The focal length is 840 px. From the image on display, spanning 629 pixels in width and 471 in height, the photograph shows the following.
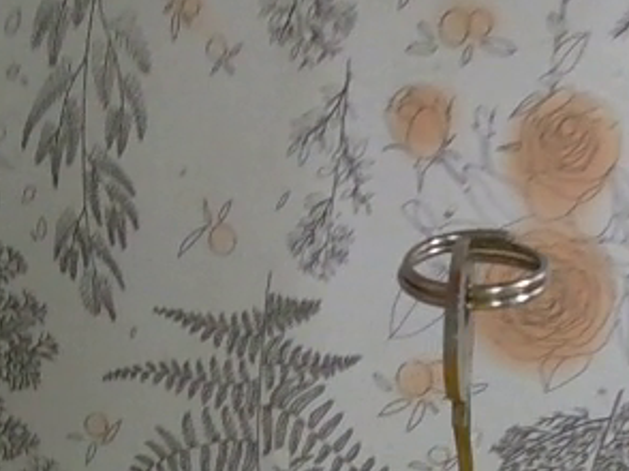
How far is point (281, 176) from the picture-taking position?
234mm

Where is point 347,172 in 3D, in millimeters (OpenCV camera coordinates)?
(10, -17, 228)

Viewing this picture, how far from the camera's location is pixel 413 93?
0.218m

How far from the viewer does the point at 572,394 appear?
22.5cm

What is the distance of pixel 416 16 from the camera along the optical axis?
0.214m

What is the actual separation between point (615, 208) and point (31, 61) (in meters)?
0.165

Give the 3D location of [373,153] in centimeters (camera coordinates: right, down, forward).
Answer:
(1.6, -2.2, 22.5)

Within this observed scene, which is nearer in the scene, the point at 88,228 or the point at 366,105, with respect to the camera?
the point at 366,105

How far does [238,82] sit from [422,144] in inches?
2.06

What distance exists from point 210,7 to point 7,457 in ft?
0.507

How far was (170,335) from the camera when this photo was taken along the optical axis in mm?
254

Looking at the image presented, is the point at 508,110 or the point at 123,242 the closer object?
the point at 508,110

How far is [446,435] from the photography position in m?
0.238

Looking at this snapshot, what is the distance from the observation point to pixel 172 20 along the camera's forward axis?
23.2cm

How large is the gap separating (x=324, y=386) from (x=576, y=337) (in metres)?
0.074

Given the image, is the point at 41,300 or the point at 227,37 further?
the point at 41,300

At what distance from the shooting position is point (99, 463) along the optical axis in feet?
0.887
